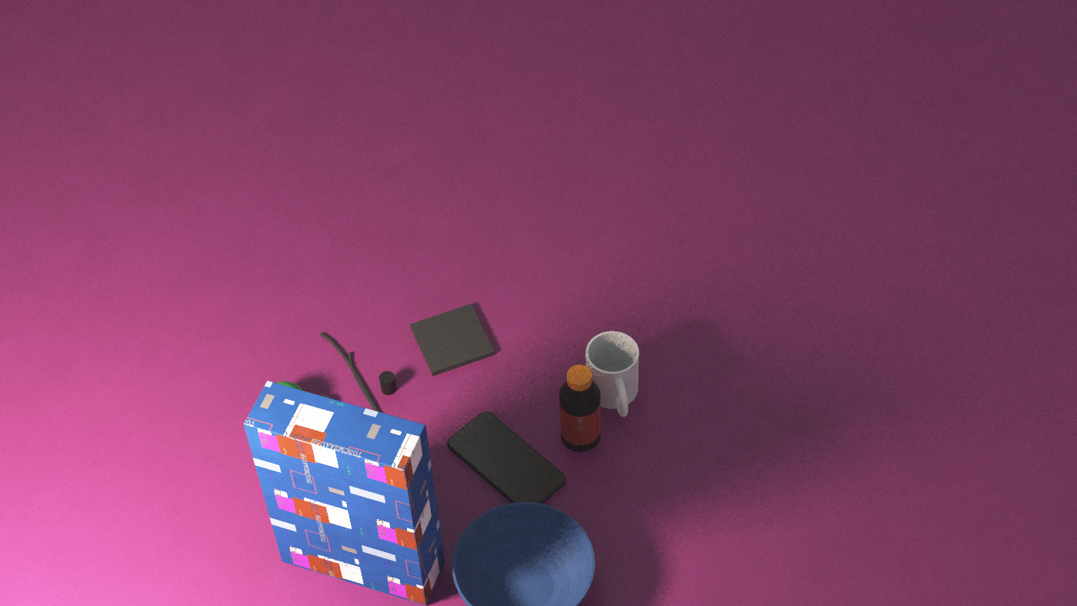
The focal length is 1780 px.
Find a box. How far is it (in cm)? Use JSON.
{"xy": [348, 491], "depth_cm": 193.9}
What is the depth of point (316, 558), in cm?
209.3
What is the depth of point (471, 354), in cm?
230.6
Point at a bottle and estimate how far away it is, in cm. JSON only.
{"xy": [580, 410], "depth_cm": 214.7}
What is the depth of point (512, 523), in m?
2.119
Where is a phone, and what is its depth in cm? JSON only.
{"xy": [505, 461], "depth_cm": 220.2}
